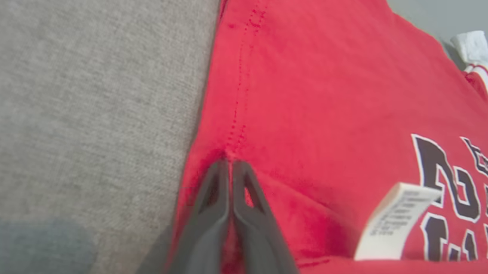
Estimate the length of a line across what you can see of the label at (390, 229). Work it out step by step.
Physical span ≈ 3.3 cm
Edge pixels: (371, 259), (418, 185)
Span in the image = sqrt((418 - 371)^2 + (259 - 185)^2) = 88 px
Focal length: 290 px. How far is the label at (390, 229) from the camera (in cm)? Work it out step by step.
Depth = focal length * physical span / span in the image = 290 * 3.3 / 88 = 10.9 cm
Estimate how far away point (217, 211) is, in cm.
8.0
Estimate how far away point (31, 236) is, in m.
0.072
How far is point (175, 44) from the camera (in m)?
0.108
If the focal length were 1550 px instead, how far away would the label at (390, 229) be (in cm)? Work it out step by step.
Depth = focal length * physical span / span in the image = 1550 * 3.3 / 88 = 58.1 cm
